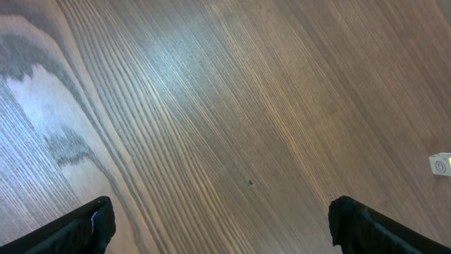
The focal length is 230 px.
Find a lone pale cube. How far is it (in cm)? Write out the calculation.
Location: (440, 164)
Edge pixels: (439, 153), (439, 175)
Size in the image = 175 - 153 = 22 px
Physical size ≈ 3.5 cm
Depth = focal length · physical size / size in the image = 230 · 3.5 / 22 = 36.6 cm
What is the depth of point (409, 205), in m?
0.364
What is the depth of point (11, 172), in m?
0.276
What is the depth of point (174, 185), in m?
0.305
